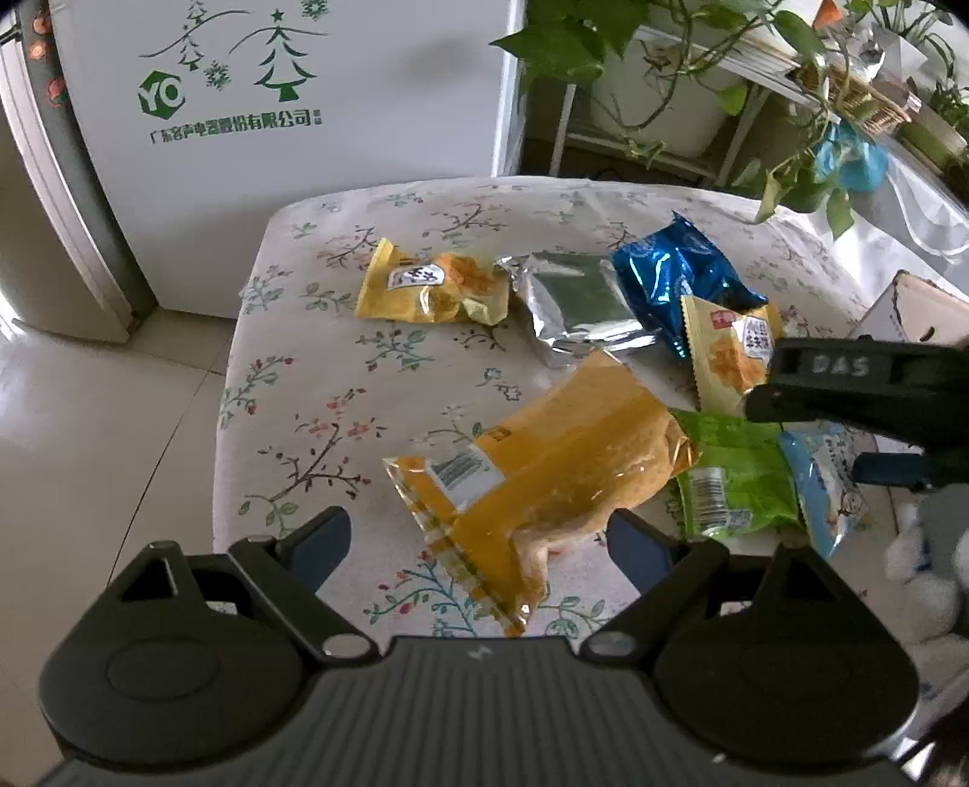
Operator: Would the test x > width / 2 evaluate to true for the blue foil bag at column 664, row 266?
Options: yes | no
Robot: yes
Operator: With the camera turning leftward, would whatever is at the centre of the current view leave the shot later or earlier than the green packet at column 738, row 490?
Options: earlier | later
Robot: later
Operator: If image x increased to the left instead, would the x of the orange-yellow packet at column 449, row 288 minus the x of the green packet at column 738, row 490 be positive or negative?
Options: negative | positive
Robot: positive
